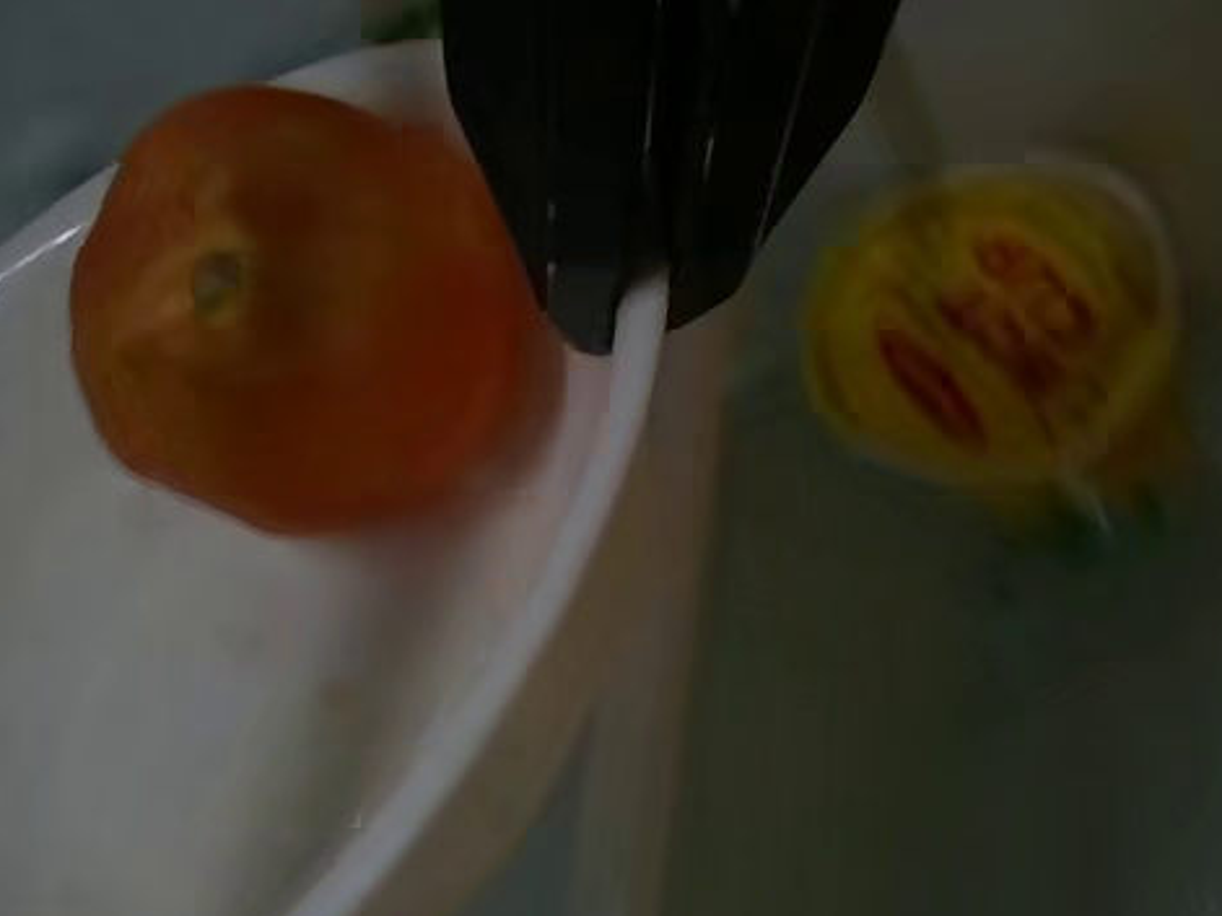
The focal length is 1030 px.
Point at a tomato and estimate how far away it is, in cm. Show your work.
Pixel: (299, 310)
Edges: (100, 217), (522, 404)
Apparent size = sqrt((522 - 100)**2 + (404 - 217)**2) = 462 px
Real size ~ 5.8 cm
Distance from the camera = focal length * real size / apparent size = 1030 * 5.8 / 462 = 12.9 cm
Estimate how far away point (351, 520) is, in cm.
13.9
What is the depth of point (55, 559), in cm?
18.6
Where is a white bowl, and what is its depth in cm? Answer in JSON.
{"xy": [86, 873], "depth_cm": 15.1}
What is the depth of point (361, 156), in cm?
12.4
